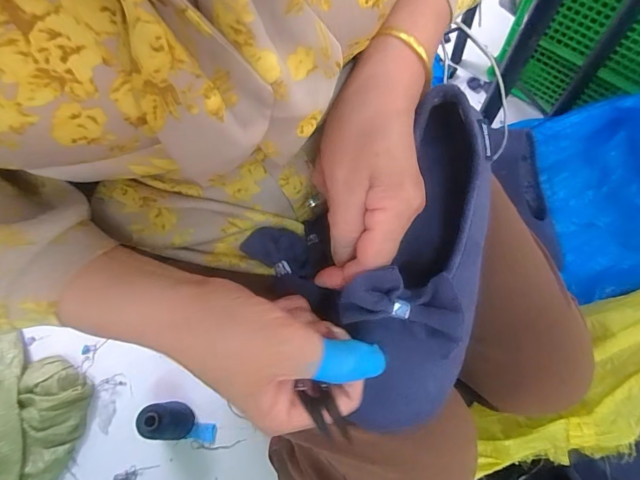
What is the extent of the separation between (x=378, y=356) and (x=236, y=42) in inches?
6.66

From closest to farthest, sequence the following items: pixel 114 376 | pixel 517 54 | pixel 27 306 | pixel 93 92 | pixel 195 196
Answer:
1. pixel 93 92
2. pixel 27 306
3. pixel 195 196
4. pixel 517 54
5. pixel 114 376

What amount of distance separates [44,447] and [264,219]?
0.687 meters

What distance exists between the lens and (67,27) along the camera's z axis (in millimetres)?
152

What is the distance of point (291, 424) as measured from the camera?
199 mm

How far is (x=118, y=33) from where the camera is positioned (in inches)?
6.37

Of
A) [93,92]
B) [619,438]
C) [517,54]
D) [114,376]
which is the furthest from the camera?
[114,376]

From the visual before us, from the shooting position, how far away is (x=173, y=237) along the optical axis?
11.03 inches

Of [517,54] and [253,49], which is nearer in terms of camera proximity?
[253,49]

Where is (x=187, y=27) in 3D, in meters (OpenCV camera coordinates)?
(-0.056, -0.090, 0.168)

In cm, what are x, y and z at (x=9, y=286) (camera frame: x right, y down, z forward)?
(-15.4, 2.3, 20.3)

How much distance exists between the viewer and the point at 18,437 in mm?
671

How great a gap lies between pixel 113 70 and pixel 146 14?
2.8 cm

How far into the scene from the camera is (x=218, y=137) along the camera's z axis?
0.615 ft

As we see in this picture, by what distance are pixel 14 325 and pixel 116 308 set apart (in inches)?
2.48

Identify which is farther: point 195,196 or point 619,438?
point 619,438

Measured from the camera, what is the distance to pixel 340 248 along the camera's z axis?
0.249 meters

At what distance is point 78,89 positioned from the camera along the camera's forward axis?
162mm

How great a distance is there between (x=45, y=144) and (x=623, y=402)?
55.4 cm

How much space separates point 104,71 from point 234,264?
153 mm

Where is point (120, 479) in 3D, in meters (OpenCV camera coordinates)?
(-0.335, 0.404, 0.677)

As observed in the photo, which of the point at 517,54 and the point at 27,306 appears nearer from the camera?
the point at 27,306

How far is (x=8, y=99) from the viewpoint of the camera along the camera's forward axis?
0.154 meters
